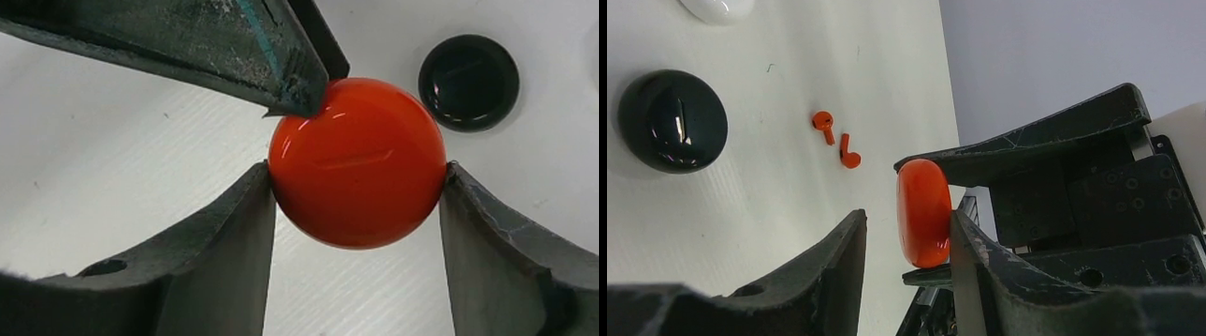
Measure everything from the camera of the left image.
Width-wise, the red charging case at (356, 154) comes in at 0.05 m.
